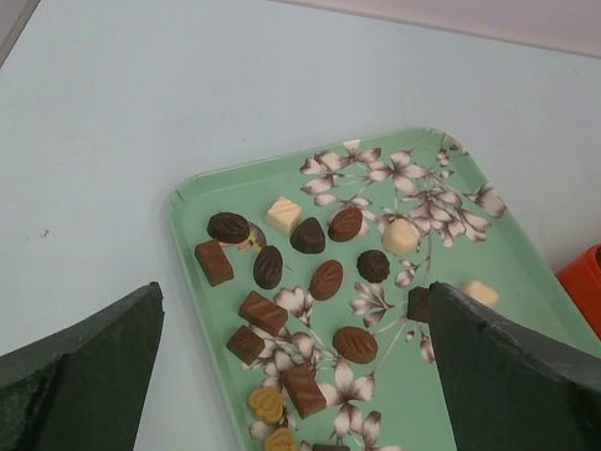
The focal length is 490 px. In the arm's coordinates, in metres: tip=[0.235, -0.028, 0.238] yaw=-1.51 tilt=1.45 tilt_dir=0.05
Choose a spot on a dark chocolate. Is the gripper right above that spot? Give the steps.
Dark chocolate: at (211, 257)
Going straight down, the gripper lands at: (253, 435)
Error right in the picture ~ -0.041 m
Error up in the picture ~ 0.133 m
Picture right, in the arm's axes = (cos(yaw), sin(yaw)) = (cos(-1.51), sin(-1.51)) = (0.061, -0.998)
Picture up, in the arm's axes = (-sin(yaw), cos(yaw)) = (0.998, 0.061)
Move = error right * picture right + error up * picture up = -0.041 * (0.061, -0.998) + 0.133 * (0.998, 0.061) = (0.130, 0.049) m
New position = tip + move = (0.235, -0.028) + (0.130, 0.049) = (0.365, 0.021) m
Length of the move = sqrt(0.130**2 + 0.049**2) = 0.139 m
Lined up (within 0.02 m)? 0.139 >= 0.02, so no
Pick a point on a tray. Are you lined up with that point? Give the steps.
Tray: at (415, 174)
Going straight down, the gripper lands at: (253, 435)
Error right in the picture ~ 0.150 m
Error up in the picture ~ 0.251 m
Picture right, in the arm's axes = (cos(yaw), sin(yaw)) = (cos(-1.51), sin(-1.51)) = (0.061, -0.998)
Picture up, in the arm's axes = (-sin(yaw), cos(yaw)) = (0.998, 0.061)
Move = error right * picture right + error up * picture up = 0.150 * (0.061, -0.998) + 0.251 * (0.998, 0.061) = (0.260, -0.134) m
New position = tip + move = (0.235, -0.028) + (0.260, -0.134) = (0.495, -0.162) m
Length of the move = sqrt(0.260**2 + (-0.134)**2) = 0.292 m
Lined up (within 0.02 m)? 0.292 >= 0.02, so no
